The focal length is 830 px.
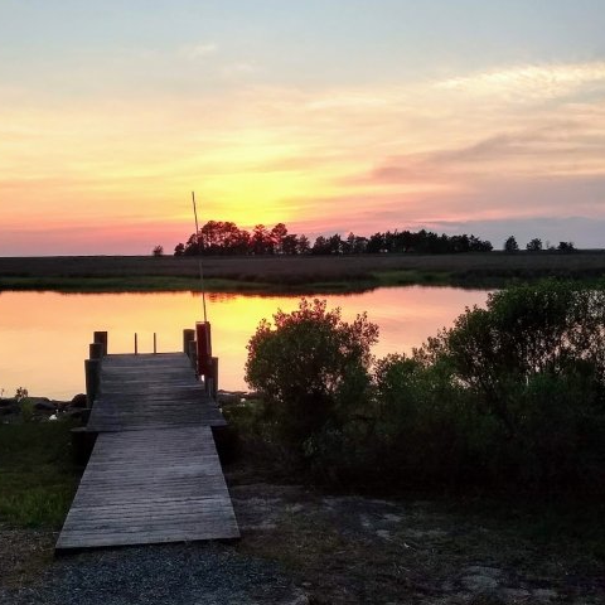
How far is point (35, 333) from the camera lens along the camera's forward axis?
38383mm

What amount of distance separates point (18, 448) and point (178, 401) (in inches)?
128

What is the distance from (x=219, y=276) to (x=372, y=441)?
66200 millimetres

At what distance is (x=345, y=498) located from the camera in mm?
11184

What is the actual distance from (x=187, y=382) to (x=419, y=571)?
10107 millimetres

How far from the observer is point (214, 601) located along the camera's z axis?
739 centimetres

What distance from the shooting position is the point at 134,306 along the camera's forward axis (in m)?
53.2

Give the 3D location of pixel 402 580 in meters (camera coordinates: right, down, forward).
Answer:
(0.97, 2.71, 8.10)

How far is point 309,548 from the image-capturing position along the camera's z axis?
903 cm

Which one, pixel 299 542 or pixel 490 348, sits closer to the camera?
pixel 299 542

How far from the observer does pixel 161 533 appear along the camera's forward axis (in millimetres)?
9127

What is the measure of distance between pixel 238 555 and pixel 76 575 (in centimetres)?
168

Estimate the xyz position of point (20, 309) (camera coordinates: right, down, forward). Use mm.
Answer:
(-17313, 426, 50419)

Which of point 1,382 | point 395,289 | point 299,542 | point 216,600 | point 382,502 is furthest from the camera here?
point 395,289

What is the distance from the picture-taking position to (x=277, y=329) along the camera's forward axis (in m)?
13.4

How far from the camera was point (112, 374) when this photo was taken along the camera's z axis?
18.8m

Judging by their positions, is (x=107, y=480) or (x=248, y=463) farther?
(x=248, y=463)

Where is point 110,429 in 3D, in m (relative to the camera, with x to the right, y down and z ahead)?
(-3.31, 2.18, 14.15)

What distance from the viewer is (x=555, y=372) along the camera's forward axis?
39.1 ft

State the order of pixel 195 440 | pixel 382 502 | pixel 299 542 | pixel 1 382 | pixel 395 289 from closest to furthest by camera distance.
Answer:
pixel 299 542
pixel 382 502
pixel 195 440
pixel 1 382
pixel 395 289

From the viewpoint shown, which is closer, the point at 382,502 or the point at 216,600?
the point at 216,600

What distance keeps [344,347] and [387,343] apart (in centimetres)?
1876

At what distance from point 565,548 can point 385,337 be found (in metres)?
24.7
